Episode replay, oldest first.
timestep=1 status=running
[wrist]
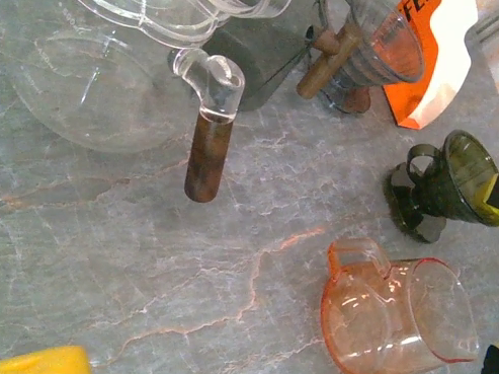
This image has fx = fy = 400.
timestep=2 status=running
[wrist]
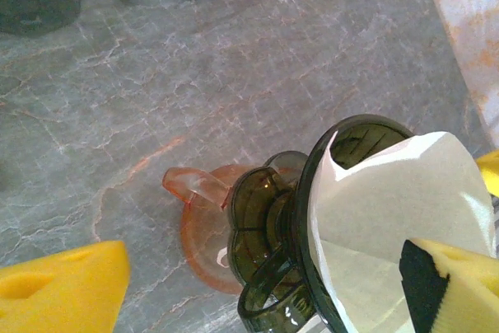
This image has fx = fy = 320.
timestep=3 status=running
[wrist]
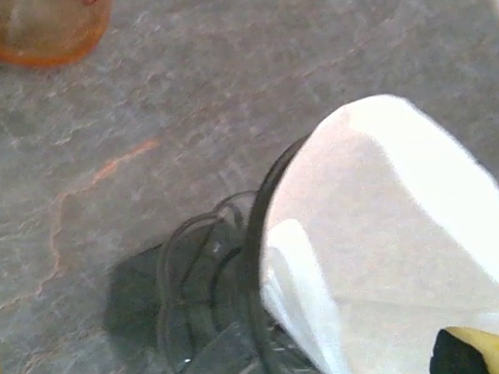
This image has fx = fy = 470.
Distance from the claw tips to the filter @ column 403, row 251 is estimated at 84 mm.
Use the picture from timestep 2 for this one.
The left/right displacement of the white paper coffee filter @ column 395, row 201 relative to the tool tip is 56 mm right.
